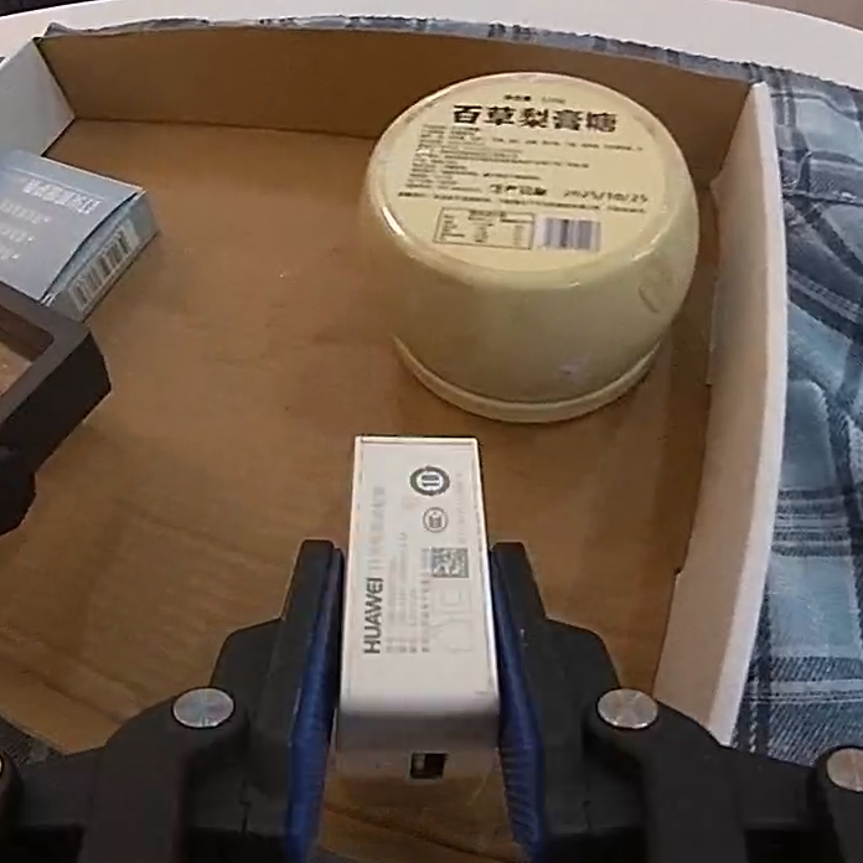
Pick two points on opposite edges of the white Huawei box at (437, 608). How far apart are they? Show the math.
Real size: about 2.0 cm
Edges: (344, 603), (493, 611)
Size in pixels = sqrt((493 - 344)^2 + (611 - 603)^2) = 149 px
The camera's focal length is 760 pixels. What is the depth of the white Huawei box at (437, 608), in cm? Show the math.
Depth = focal length * real size / size in pixels = 760 * 2.0 / 149 = 10.2 cm
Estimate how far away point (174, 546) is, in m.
0.17
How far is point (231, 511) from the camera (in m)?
0.17
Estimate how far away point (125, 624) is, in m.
0.15
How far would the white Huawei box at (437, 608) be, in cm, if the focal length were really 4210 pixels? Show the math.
Depth = focal length * real size / size in pixels = 4210 * 2.0 / 149 = 56.5 cm
